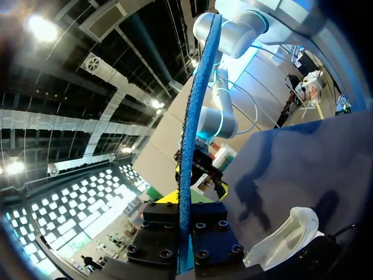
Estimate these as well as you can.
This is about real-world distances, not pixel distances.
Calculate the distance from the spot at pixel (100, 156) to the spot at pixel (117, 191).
272 cm
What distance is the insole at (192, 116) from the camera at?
6 cm
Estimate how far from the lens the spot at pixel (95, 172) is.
710 cm
